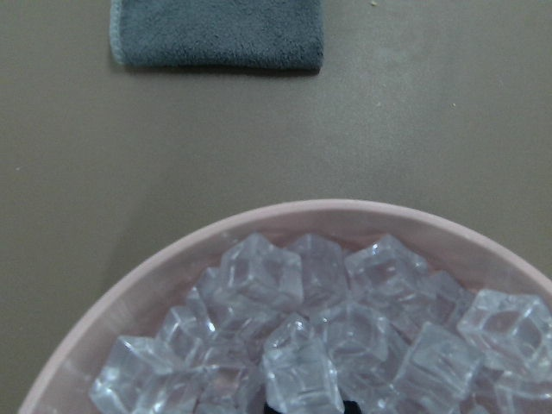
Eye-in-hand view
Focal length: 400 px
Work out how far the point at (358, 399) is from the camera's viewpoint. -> 15.2 centimetres
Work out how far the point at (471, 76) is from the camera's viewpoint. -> 24.9 centimetres
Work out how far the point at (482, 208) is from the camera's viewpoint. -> 23.3 centimetres
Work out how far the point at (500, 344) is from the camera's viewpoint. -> 13.8 centimetres
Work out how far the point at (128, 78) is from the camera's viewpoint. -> 23.8 centimetres
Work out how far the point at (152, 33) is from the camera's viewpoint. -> 22.9 centimetres
